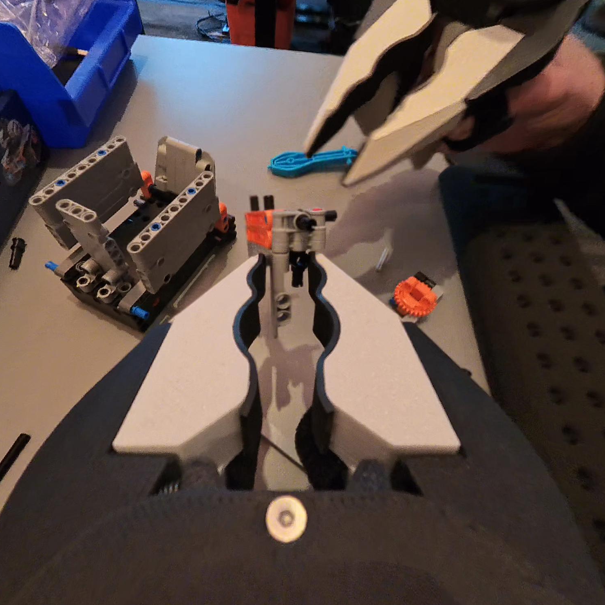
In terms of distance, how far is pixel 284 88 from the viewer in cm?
38.2

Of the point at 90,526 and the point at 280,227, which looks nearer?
the point at 90,526

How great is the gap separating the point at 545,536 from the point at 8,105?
36.6 centimetres

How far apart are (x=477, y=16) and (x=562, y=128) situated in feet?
0.327

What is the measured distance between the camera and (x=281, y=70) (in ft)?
1.321

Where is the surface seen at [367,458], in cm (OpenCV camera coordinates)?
(1.3, 3.1, 6.8)

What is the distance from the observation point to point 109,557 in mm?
45

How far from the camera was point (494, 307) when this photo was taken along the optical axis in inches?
9.33

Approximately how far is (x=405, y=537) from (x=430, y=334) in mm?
203

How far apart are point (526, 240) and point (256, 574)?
0.300 metres

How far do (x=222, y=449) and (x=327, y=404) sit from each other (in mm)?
24

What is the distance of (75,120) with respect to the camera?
0.264 m

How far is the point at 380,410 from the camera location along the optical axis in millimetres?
71

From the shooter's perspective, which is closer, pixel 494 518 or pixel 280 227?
pixel 494 518

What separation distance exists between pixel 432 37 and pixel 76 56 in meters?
0.411

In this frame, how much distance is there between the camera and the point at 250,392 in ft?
0.242

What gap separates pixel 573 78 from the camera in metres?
0.195

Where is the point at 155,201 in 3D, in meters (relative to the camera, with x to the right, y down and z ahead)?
(-0.112, -0.077, 0.241)

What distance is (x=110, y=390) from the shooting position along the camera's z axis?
0.073 meters

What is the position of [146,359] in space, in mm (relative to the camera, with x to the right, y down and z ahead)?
(-39, 14, 81)
